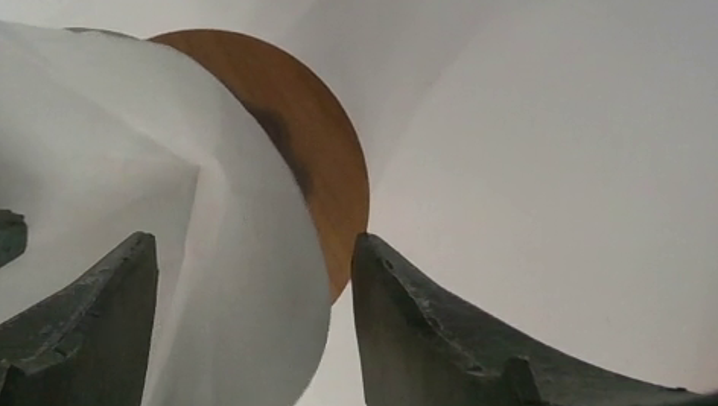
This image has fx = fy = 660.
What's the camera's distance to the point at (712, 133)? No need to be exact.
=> approx. 13 inches
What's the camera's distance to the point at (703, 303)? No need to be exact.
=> approx. 13 inches
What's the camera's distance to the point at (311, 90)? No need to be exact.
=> approx. 7 inches
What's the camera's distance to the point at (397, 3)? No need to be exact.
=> approx. 13 inches
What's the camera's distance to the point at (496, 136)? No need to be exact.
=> approx. 13 inches
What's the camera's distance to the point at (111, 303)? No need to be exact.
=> approx. 4 inches
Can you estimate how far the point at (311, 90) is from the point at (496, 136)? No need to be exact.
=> approx. 7 inches
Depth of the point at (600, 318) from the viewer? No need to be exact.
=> approx. 13 inches
